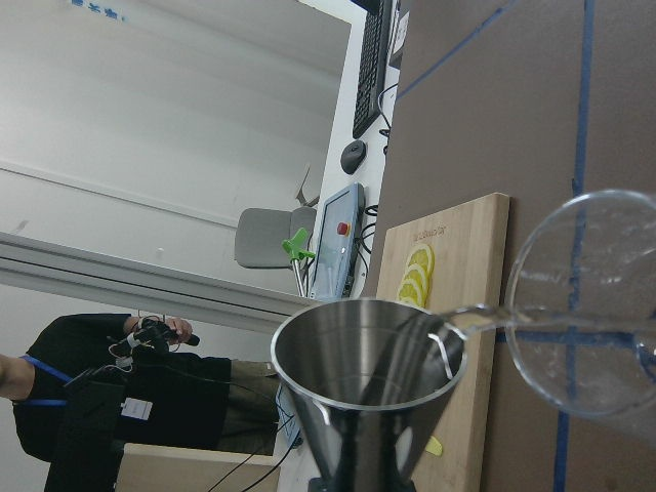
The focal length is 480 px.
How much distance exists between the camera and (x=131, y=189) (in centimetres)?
243.0

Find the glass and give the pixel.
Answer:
(595, 328)

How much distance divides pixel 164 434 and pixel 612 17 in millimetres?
1609

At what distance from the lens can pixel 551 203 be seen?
1.384ft

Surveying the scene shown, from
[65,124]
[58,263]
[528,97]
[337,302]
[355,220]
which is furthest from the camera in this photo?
[65,124]

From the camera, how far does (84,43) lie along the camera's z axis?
8.003 ft

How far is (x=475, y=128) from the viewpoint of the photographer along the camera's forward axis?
566mm

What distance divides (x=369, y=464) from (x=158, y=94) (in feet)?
8.86

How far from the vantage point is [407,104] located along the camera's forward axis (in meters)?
0.77

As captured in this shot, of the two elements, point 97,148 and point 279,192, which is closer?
point 97,148

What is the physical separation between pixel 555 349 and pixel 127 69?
2.77 m

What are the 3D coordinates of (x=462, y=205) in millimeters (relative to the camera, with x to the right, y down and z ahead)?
(146, -47, 519)

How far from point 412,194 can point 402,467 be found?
540mm

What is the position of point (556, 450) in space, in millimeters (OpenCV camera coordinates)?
(172, 152, 358)

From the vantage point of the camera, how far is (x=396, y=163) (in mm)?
754

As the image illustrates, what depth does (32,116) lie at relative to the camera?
91.25 inches

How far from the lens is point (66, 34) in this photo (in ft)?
7.92

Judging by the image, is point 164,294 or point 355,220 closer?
point 164,294
